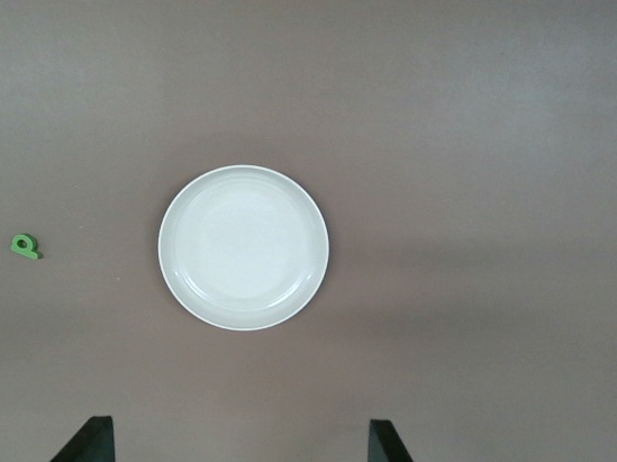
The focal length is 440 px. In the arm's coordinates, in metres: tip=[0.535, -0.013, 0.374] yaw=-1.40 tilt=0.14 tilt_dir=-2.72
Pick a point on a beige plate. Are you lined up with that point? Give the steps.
Beige plate: pixel (242, 246)
Going straight down, the gripper lands at: (250, 244)
Gap right in the image ≈ -0.011 m
Gap up in the image ≈ -0.002 m
Image right, in the arm's axes = (cos(yaw), sin(yaw)) = (cos(-1.40), sin(-1.40)) = (0.170, -0.985)
Image up, in the arm's axes = (-sin(yaw), cos(yaw)) = (0.985, 0.170)
Move = gap right × image right + gap up × image up = -0.011 × (0.170, -0.985) + (-0.002) × (0.985, 0.170) = (-0.004, 0.010) m
Target = tip + move = (0.535, -0.013) + (-0.004, 0.010) = (0.531, -0.003) m
Distance to move = √((-0.004)² + 0.010²) = 0.011 m
Lined up (within 0.02 m)? 0.011 < 0.02, so yes
